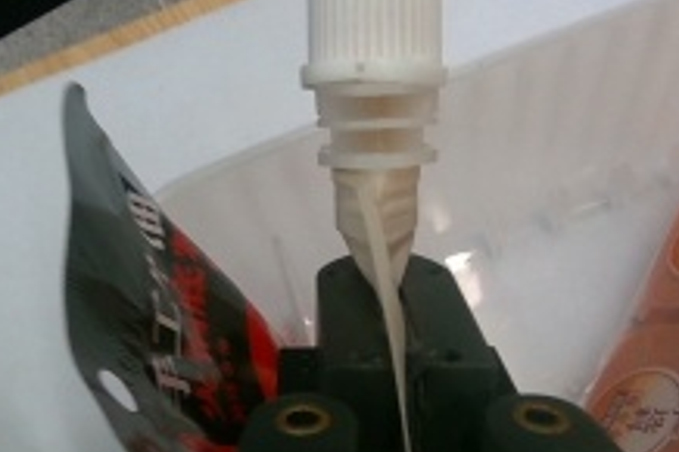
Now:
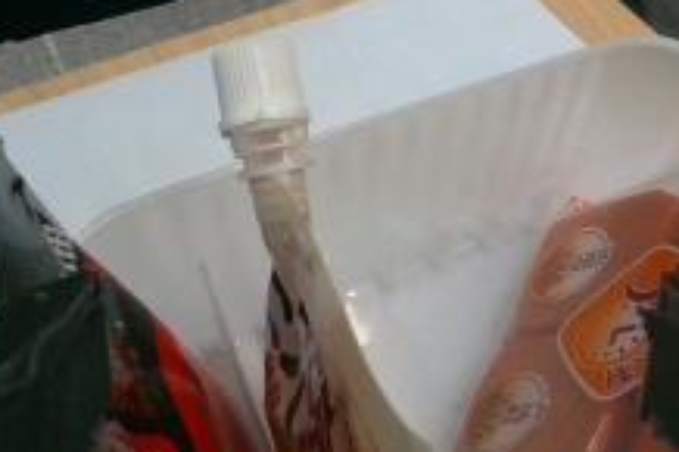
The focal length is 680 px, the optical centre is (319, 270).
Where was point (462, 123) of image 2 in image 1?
[589, 61]
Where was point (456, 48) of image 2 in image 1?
out of view
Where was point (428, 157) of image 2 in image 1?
[545, 104]
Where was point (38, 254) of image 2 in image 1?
moved
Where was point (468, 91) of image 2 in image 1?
[598, 22]
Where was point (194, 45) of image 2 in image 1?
out of view
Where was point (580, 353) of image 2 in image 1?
out of view
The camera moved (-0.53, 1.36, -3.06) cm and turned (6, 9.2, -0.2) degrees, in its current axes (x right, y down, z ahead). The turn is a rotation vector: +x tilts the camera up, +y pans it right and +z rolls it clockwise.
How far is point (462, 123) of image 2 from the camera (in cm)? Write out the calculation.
In image 1: (589, 61)
Lens distortion: small
Corrected for the turn = (589, 61) rotated by (-6, -9.2, 0.2) degrees = (465, 146)
Parallax in y = 146 − 123 = 23 px
Pixels from centre = 146 − 270 = -124 px
Depth = (focal length × move down − pixels from centre × move ahead) / parallax = (680 × 1.36 − (-124) × (-3.06)) / 23 = (924.8 − 379.44) / 23 = 545.36 / 23 = 23.7 cm
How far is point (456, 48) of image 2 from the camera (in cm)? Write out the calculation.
In image 1: out of view, so can't triangulate
Estimated depth ≈ 38.9 cm
